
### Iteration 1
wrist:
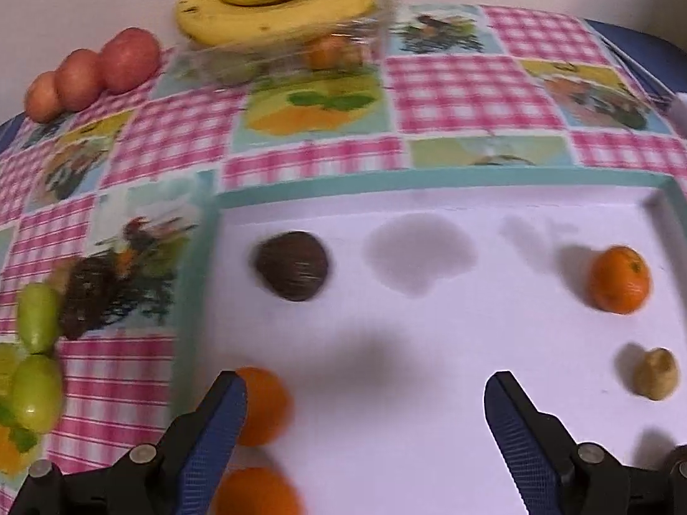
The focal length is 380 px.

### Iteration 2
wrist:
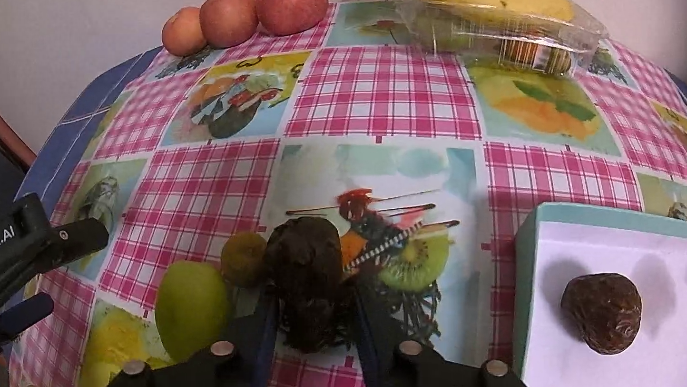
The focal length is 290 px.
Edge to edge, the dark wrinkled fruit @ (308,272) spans 3 cm.
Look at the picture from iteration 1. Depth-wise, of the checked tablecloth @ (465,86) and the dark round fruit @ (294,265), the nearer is the dark round fruit.
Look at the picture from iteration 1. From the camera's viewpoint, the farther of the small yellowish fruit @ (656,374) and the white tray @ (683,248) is the white tray.
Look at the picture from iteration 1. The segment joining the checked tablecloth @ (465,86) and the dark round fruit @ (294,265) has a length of 19 cm.
